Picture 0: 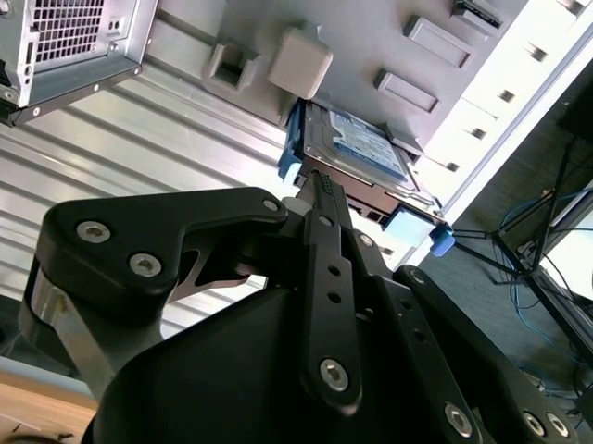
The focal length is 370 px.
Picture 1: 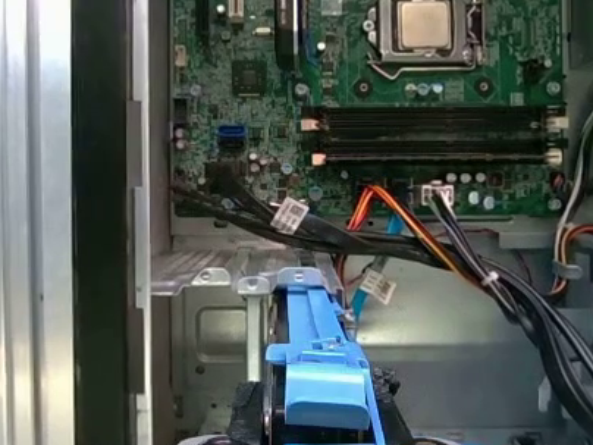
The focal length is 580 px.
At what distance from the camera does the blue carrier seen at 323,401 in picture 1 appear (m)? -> Approximately 0.117 m.
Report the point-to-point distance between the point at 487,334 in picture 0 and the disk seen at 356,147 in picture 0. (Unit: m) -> Approximately 1.704 m.
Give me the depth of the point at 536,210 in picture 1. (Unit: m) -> Approximately 0.369 m.
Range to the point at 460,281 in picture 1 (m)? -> Approximately 0.387 m.
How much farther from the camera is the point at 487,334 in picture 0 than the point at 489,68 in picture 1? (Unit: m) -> 1.277 m.
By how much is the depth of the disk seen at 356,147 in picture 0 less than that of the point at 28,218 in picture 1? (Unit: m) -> 0.122 m.
